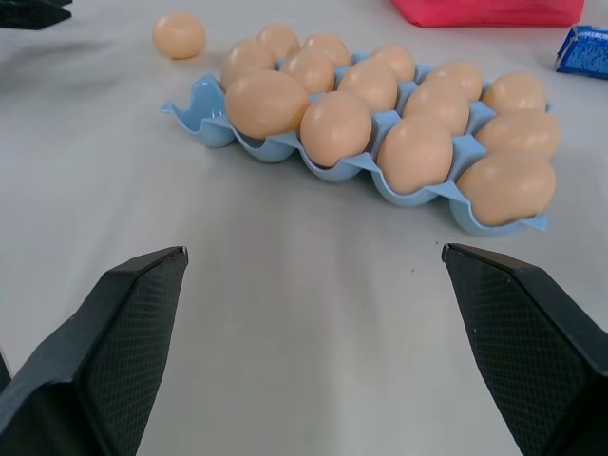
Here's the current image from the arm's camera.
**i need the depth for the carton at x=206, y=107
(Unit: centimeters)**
26.6 cm

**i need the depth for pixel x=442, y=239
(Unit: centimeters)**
20.9 cm

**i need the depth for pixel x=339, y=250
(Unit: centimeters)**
20.1 cm

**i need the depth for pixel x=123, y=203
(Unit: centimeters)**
22.3 cm

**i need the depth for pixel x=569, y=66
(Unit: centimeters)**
36.6 cm

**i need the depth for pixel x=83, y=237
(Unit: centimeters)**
20.5 cm

